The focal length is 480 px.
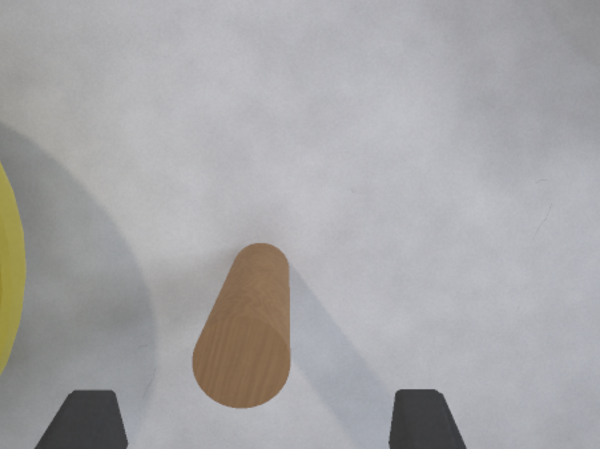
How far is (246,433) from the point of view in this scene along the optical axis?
0.220 meters

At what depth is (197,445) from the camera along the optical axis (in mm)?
220

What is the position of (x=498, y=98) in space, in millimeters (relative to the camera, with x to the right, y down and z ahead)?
(81, -52, 197)

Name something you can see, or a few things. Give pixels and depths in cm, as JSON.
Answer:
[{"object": "cylinder", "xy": [248, 331], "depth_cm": 11.9}]

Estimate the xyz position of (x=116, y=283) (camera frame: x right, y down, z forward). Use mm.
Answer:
(-79, 25, 207)

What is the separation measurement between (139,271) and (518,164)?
167 millimetres

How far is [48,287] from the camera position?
0.676 ft

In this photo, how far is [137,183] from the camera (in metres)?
0.200

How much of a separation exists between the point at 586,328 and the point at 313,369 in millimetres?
123

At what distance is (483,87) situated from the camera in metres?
0.197

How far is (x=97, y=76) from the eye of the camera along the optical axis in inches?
7.56

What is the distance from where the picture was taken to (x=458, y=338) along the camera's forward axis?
0.215 m

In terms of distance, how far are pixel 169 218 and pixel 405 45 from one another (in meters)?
0.120

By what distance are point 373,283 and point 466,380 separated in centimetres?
6.3

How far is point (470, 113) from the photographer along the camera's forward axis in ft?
0.650

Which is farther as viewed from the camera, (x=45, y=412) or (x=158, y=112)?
(x=45, y=412)

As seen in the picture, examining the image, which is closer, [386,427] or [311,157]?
[311,157]
